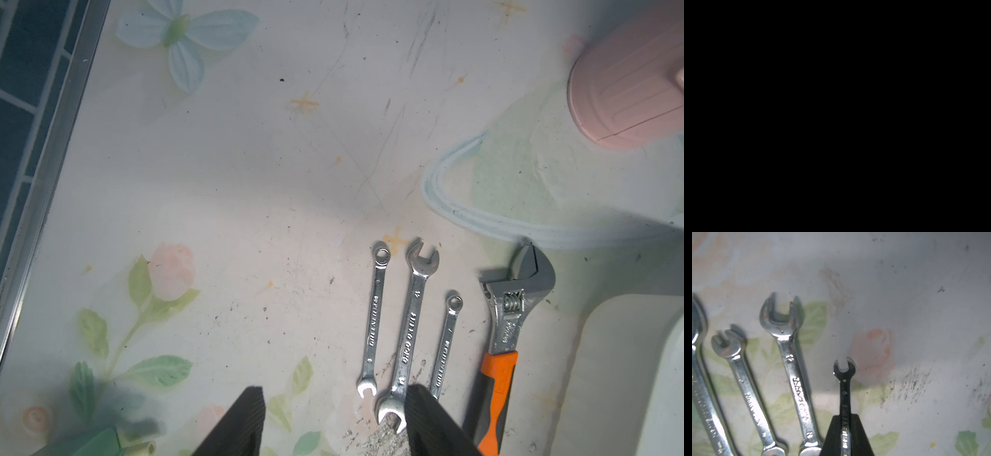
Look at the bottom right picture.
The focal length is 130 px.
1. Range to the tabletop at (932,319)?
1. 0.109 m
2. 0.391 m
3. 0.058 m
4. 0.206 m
1.
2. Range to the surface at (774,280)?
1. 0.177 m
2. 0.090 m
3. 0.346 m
2.
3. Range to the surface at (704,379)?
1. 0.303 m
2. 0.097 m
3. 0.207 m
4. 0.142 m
2.
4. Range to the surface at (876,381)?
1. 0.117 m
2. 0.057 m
1.
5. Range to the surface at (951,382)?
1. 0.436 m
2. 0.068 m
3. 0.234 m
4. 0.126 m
4.
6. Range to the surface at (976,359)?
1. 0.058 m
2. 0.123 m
2.
